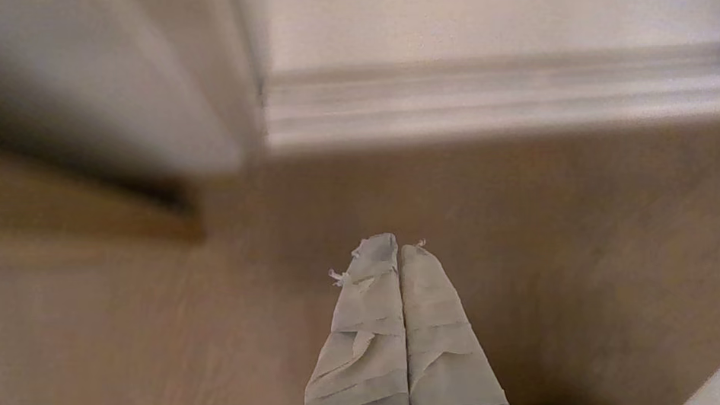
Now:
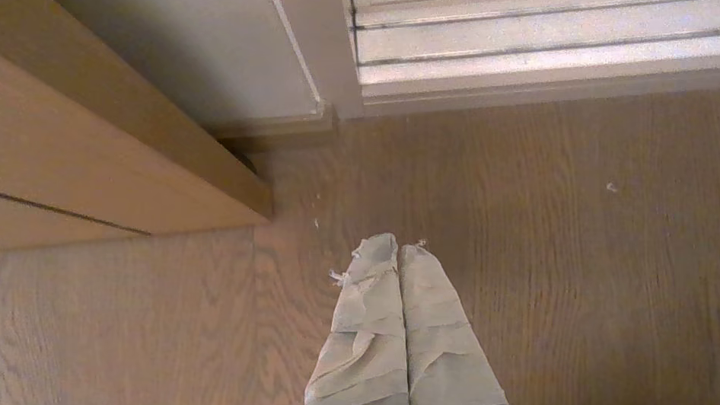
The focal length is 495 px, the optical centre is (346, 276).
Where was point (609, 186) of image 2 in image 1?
[453, 210]
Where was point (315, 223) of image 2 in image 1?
[238, 245]
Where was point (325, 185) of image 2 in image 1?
[244, 215]
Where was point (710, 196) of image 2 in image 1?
[520, 215]
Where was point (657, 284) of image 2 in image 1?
[487, 279]
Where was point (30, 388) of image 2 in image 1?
[5, 392]
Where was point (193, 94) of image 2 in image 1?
[140, 164]
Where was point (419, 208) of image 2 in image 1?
[318, 231]
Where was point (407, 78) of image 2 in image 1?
[304, 137]
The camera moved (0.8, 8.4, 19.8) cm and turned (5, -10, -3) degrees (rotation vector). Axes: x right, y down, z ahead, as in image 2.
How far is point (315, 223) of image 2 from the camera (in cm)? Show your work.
Same point in image 1: (238, 245)
Lens distortion: small
Without the rotation = (238, 245) rotated by (-5, 10, 3) degrees = (327, 285)
Shift in y = 285 - 223 = 62 px
Pixels from centre = 285 - 276 = 9 px
Depth = (focal length × move down - pixels from centre × move ahead) / shift = (495 × 8.4 - 9 × 19.8) / 62 = (4158 - 178.2) / 62 = 3979.8 / 62 = 64.2 cm
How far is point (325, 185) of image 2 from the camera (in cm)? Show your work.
Same point in image 1: (244, 215)
Lens distortion: small
Without the rotation = (244, 215) rotated by (-5, 10, 3) degrees = (334, 256)
Shift in y = 256 - 185 = 71 px
Pixels from centre = 256 - 276 = -20 px
Depth = (focal length × move down - pixels from centre × move ahead) / shift = (495 × 8.4 - (-20) × 19.8) / 71 = (4158 - (-396)) / 71 = 4554 / 71 = 64.1 cm
